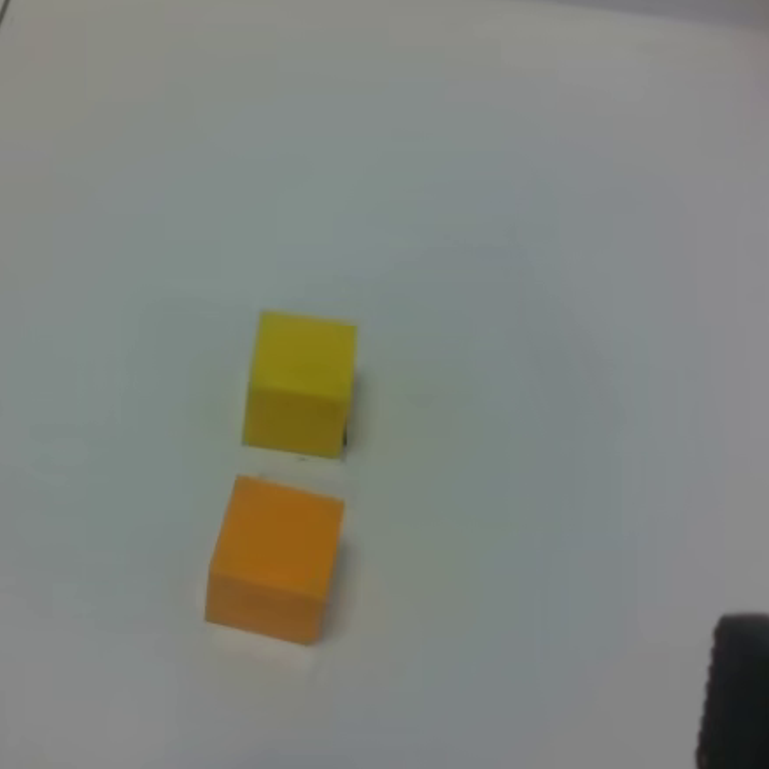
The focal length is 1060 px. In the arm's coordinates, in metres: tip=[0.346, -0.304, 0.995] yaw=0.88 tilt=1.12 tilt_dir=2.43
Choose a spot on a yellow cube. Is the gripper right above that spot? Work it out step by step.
Yellow cube: at (300, 379)
Where the gripper would land: below the image
Gap right in the image: about 0.024 m
Gap up in the image: about 0.224 m
Image right, in the arm's axes = (cos(yaw), sin(yaw)) = (cos(0.88), sin(0.88)) = (0.637, 0.771)
Image up, in the arm's axes = (-sin(yaw), cos(yaw)) = (-0.771, 0.637)
Move = gap right * image right + gap up * image up = 0.024 * (0.637, 0.771) + 0.224 * (-0.771, 0.637) = (-0.157, 0.161) m
Goal = tip + move = (0.346, -0.304) + (-0.157, 0.161) = (0.189, -0.143) m
Distance to move = sqrt((-0.157)^2 + 0.161^2) = 0.225 m
Lined up (within 0.02 m)? 0.225 >= 0.02, so no
